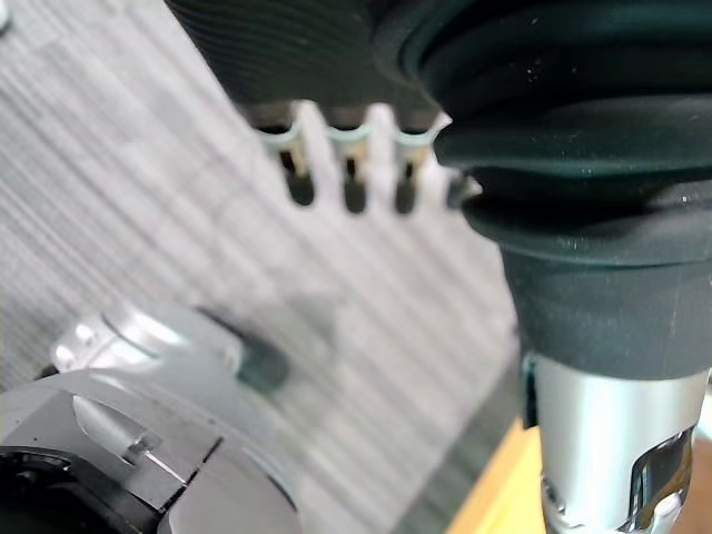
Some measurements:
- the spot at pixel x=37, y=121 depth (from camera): 49.9cm
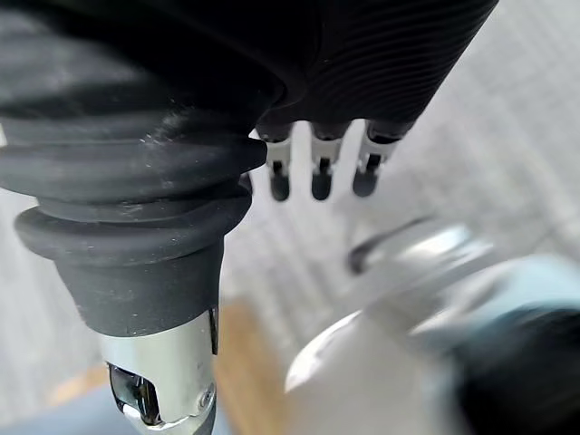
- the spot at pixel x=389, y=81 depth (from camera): 8.1cm
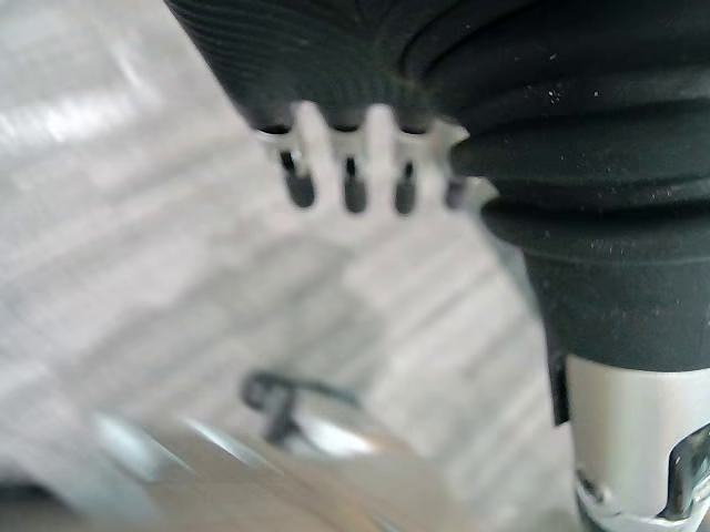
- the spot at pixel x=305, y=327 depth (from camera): 53.0cm
